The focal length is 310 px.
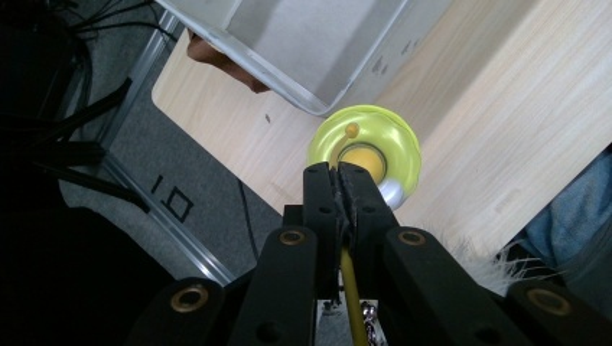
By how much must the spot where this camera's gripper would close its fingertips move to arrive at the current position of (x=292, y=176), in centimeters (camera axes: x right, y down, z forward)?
(-3.1, -0.2, 38.8)

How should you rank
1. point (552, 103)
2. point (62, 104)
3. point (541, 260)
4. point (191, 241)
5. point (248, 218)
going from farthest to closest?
point (62, 104)
point (191, 241)
point (248, 218)
point (541, 260)
point (552, 103)

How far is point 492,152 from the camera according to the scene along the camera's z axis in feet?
1.351

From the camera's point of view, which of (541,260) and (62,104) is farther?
(62,104)

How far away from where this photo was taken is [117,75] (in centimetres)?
139.7

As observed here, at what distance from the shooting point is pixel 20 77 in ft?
4.181

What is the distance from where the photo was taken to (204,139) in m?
0.546

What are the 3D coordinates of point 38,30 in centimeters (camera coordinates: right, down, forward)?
(-116.7, -62.1, 135.7)

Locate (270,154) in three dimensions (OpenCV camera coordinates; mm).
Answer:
(-57, -30, 510)

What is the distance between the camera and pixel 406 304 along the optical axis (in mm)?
63

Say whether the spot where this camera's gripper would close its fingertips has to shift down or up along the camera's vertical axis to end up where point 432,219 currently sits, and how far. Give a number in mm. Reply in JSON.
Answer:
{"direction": "down", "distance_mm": 59}

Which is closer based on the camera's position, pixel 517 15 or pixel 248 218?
pixel 517 15

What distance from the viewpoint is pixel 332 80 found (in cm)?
46.3

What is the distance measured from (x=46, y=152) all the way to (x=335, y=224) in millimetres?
1535

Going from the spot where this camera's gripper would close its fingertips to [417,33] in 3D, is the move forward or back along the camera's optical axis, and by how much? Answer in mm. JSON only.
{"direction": "forward", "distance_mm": 256}

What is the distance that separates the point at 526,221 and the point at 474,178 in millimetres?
84

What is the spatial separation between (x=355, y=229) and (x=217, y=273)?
1358 mm

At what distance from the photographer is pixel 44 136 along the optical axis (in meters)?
1.215

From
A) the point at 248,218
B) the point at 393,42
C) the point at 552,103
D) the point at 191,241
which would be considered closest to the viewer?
the point at 393,42

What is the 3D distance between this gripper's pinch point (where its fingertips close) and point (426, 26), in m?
0.355

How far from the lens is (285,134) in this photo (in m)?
0.499

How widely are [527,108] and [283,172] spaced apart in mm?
346

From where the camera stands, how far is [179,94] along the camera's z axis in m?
0.555

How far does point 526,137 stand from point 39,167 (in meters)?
1.542

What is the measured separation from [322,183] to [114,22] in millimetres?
1667

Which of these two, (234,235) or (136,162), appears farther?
(136,162)

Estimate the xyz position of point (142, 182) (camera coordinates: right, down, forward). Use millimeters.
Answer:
(-736, 41, 1401)
